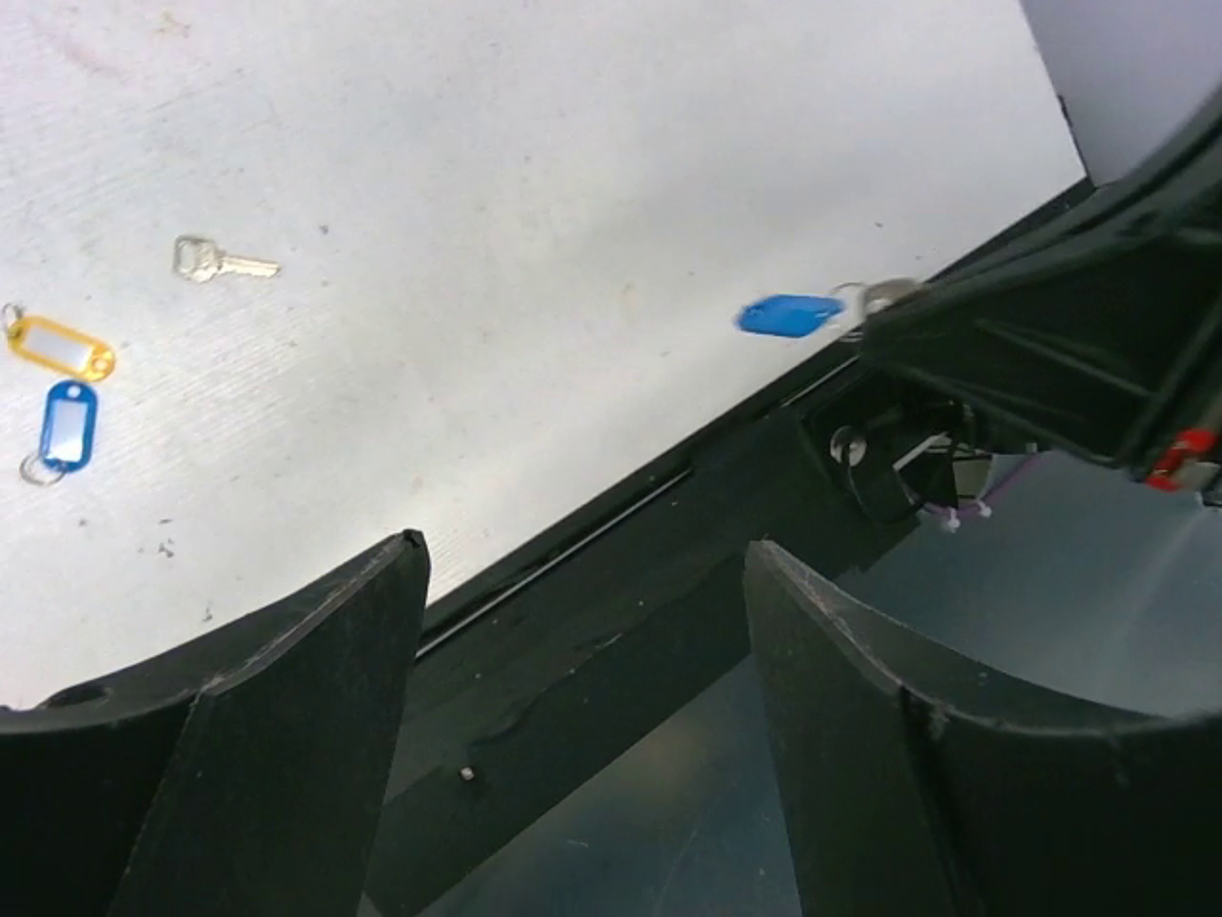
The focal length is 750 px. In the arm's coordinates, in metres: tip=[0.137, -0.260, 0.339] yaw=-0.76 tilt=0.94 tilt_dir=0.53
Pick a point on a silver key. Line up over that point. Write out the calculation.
Silver key: at (201, 258)
Spot straight below the gripper: (412, 496)
Gap right in the picture: about -0.116 m
Gap up in the picture: about 0.129 m
Picture right, in the arm's axes = (cos(yaw), sin(yaw)) = (cos(-0.76), sin(-0.76)) = (0.725, -0.689)
Picture up, in the arm's axes = (-sin(yaw), cos(yaw)) = (0.689, 0.725)
Move = gap right * picture right + gap up * picture up = -0.116 * (0.725, -0.689) + 0.129 * (0.689, 0.725) = (0.005, 0.173) m
Target = tip + move = (0.137, -0.260) + (0.005, 0.173) = (0.142, -0.087) m
Length of the move = sqrt(0.005^2 + 0.173^2) = 0.173 m
Lined up before the move (within 0.02 m)? 0.173 >= 0.02, so no
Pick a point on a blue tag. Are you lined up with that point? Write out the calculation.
Blue tag: at (65, 447)
Spot straight below the gripper: (412, 496)
Gap right in the picture: about -0.178 m
Gap up in the picture: about 0.024 m
Picture right, in the arm's axes = (cos(yaw), sin(yaw)) = (cos(-0.76), sin(-0.76)) = (0.725, -0.689)
Picture up, in the arm's axes = (-sin(yaw), cos(yaw)) = (0.689, 0.725)
Move = gap right * picture right + gap up * picture up = -0.178 * (0.725, -0.689) + 0.024 * (0.689, 0.725) = (-0.113, 0.140) m
Target = tip + move = (0.137, -0.260) + (-0.113, 0.140) = (0.024, -0.120) m
Length of the move = sqrt((-0.113)^2 + 0.140^2) = 0.180 m
Lined up (within 0.02 m)? 0.180 >= 0.02, so no
